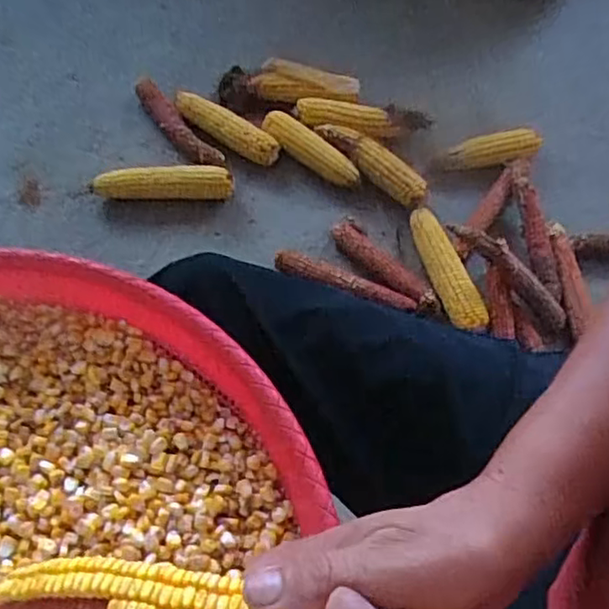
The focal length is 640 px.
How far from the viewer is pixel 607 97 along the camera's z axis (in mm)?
1363

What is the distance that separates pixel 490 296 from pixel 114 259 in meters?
0.56

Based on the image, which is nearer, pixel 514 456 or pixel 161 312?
pixel 514 456

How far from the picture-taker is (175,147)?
1015 mm

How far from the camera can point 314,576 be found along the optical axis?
24.8 cm

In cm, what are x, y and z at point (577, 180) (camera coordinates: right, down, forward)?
(43.3, -19.7, 102.3)

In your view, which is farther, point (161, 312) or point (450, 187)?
point (450, 187)

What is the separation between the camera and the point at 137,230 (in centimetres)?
97.7

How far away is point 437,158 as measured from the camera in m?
1.05

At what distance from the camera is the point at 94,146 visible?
1029 millimetres

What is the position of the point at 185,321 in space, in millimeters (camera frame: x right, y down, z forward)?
(-79, 11, 417)

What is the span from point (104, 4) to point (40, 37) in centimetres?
12.6

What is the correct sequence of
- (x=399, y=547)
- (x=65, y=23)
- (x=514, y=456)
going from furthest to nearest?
(x=65, y=23)
(x=514, y=456)
(x=399, y=547)

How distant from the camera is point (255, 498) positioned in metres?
0.40

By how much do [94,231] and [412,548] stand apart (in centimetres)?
82.8

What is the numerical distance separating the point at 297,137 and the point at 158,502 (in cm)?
71.8

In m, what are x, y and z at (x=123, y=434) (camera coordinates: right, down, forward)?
(-0.120, 0.086, 0.416)

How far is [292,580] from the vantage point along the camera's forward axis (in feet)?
0.82

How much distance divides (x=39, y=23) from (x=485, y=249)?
85.3 cm

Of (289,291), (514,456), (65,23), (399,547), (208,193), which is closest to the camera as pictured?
(399,547)

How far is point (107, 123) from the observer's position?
1.03 metres

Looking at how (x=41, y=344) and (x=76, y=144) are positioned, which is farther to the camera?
(x=76, y=144)
